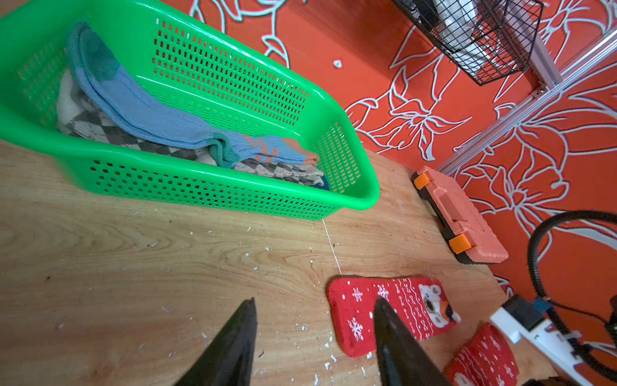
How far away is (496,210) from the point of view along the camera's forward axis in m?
0.655

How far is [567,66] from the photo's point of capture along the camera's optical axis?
1.842 feet

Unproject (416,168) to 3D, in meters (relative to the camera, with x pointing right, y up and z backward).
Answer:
(0.380, 0.063, -0.787)

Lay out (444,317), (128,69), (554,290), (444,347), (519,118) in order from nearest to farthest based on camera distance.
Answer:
(128,69) → (444,347) → (444,317) → (554,290) → (519,118)

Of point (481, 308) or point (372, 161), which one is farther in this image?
point (372, 161)

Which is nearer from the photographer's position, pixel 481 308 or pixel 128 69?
pixel 128 69

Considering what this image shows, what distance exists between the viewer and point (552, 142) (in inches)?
23.07

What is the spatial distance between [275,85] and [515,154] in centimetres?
72.8

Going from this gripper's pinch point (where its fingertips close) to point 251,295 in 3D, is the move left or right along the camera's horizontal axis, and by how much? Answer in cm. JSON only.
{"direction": "left", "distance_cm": 6.4}

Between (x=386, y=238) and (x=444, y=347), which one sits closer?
(x=444, y=347)

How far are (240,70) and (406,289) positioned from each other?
0.426 meters

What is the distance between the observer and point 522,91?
62.0 cm

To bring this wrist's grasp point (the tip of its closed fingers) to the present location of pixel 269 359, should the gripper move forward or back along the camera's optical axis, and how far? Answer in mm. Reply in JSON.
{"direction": "forward", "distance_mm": 107}

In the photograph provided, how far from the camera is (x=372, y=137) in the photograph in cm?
63.9

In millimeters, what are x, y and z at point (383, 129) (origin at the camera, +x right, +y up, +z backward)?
(205, 156, -625)

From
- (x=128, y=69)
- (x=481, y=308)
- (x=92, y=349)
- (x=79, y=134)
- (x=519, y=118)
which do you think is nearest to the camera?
(x=92, y=349)

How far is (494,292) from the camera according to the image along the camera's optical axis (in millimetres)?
521

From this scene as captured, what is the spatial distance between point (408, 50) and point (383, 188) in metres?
0.295

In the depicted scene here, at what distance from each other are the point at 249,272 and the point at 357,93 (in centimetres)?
45.9

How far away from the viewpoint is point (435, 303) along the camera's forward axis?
1.213 feet

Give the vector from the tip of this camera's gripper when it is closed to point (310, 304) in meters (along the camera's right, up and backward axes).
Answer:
(-0.002, -0.081, -0.162)

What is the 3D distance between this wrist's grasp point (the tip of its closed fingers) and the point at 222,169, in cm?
12.8

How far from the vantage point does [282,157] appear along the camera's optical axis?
314mm

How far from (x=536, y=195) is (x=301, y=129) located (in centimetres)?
66.6

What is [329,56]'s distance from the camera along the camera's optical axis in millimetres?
459

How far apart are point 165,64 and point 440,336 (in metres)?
0.570

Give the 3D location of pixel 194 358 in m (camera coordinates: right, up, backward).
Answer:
(-0.096, -0.130, -0.175)
